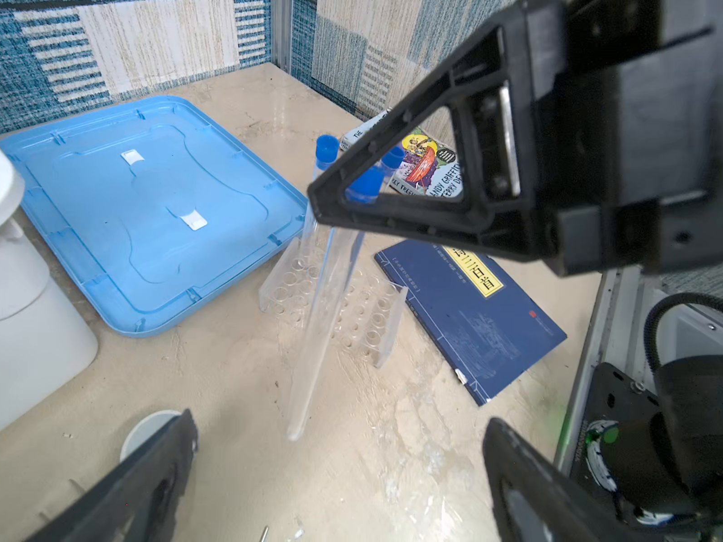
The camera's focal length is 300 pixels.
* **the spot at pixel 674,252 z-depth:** 0.072m
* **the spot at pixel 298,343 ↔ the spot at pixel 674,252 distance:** 0.269m
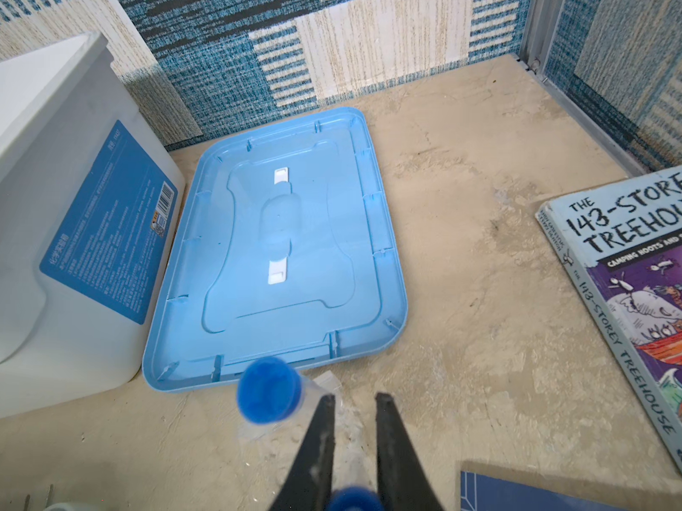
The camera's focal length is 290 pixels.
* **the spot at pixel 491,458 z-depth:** 0.188m
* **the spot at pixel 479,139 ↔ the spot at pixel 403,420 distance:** 0.307m
